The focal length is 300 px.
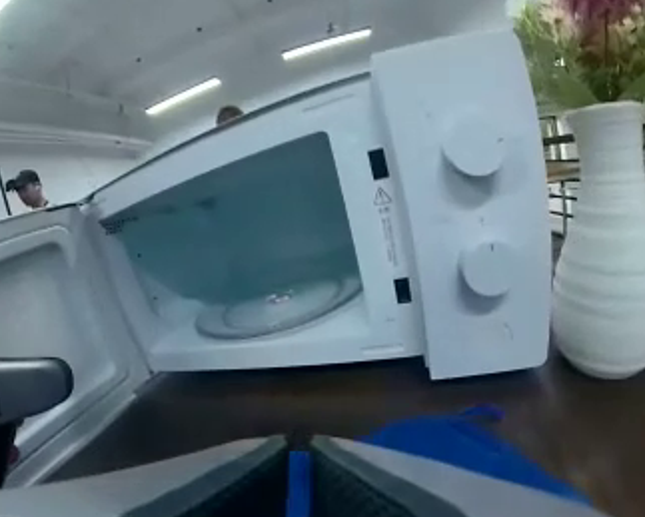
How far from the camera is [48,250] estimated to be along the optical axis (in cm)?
24.7

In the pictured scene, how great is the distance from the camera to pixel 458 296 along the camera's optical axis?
0.204 metres

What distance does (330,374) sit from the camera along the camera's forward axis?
293mm

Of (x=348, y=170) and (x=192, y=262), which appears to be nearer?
(x=348, y=170)

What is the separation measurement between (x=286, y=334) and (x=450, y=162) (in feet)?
0.706

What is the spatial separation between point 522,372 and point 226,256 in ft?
1.646

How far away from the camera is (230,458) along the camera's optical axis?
8.1cm

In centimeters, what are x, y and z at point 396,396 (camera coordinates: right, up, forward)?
(6.5, -11.7, 24.1)

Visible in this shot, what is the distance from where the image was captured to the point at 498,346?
8.11 inches

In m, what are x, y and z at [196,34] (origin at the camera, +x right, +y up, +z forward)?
(-1.704, 3.229, 3.604)

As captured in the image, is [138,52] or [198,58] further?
[198,58]

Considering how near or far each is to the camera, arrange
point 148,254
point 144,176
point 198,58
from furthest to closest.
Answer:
point 198,58
point 148,254
point 144,176

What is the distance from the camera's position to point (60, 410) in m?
0.220

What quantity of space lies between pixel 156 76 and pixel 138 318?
5.423 m

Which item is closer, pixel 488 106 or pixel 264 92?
pixel 488 106

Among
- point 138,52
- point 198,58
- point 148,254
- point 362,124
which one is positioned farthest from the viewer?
point 198,58

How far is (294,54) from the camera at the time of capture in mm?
4243

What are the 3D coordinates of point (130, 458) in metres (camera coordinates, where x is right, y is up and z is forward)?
(-0.178, -0.185, 0.212)

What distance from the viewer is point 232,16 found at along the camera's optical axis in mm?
3522

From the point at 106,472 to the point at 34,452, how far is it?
0.271 feet

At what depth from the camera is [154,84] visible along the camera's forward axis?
13.742 ft

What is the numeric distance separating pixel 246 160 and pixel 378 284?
15.5cm

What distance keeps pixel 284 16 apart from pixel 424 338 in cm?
514.0
